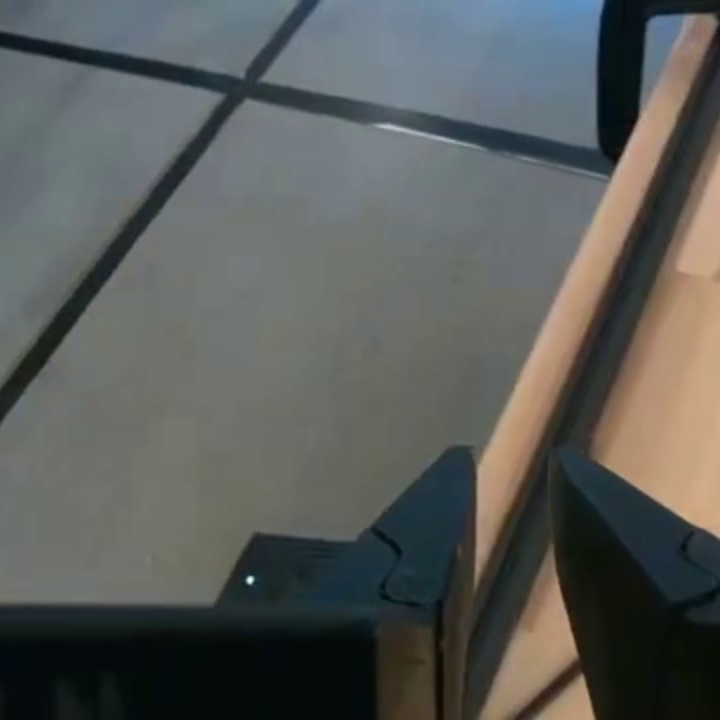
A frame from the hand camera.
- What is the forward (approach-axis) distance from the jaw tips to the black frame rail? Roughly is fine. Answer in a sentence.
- It's 15 cm.
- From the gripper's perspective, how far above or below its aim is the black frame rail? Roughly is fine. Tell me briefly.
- A correction of 12 cm down.
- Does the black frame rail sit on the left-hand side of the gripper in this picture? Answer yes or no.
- No.
